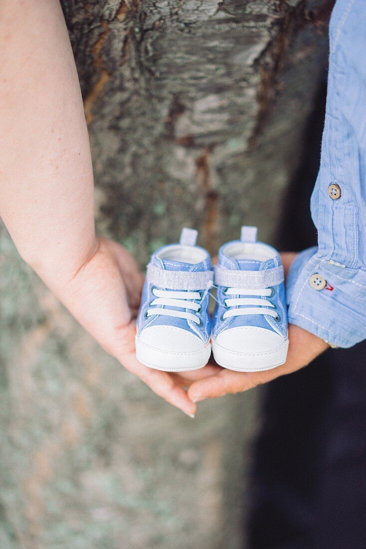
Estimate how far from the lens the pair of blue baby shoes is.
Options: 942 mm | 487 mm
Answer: 487 mm
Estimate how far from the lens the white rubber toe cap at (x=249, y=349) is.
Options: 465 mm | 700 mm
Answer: 465 mm
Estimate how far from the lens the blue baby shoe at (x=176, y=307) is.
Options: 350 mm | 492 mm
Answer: 492 mm
